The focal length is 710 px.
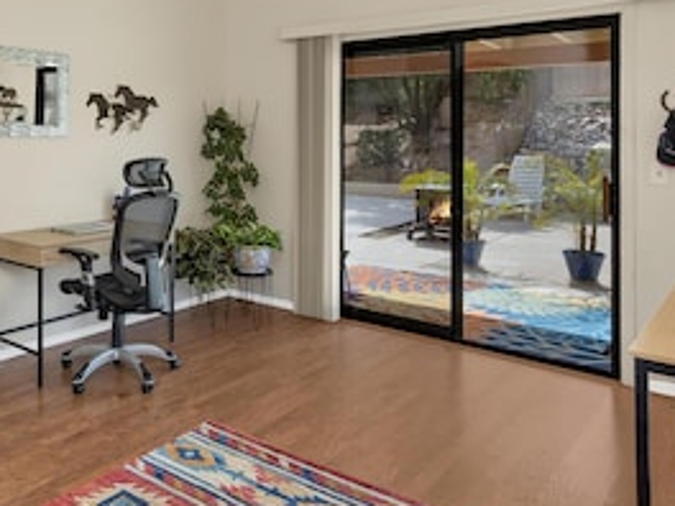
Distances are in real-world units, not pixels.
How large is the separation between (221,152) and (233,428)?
2527 mm

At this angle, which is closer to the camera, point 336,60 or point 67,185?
point 67,185

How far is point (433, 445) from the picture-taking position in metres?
3.48

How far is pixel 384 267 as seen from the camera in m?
5.52

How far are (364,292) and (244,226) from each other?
101 cm

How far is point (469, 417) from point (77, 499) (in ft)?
6.40

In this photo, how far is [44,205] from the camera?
4.18 m

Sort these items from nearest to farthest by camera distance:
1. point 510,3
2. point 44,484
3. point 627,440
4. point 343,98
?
point 44,484 → point 627,440 → point 510,3 → point 343,98

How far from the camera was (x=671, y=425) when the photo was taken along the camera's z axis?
3975mm

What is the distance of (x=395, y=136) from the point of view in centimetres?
517

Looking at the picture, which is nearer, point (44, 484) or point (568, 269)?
point (44, 484)

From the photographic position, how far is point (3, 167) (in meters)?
3.87

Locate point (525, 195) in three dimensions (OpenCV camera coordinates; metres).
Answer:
(1.11, -0.39, 4.77)

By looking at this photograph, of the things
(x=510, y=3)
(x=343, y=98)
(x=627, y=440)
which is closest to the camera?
(x=627, y=440)

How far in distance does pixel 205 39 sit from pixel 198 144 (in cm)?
83

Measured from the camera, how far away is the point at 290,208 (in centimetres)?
548

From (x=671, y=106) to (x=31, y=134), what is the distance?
3560 mm

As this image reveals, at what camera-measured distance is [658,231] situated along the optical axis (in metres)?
4.29

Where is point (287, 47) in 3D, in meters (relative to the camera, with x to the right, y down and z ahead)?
(-0.38, -1.57, 5.28)

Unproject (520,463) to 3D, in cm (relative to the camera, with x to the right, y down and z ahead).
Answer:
(70, 84, 339)

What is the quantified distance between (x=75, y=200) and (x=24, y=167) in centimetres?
48

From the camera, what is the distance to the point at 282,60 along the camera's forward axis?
5319 millimetres
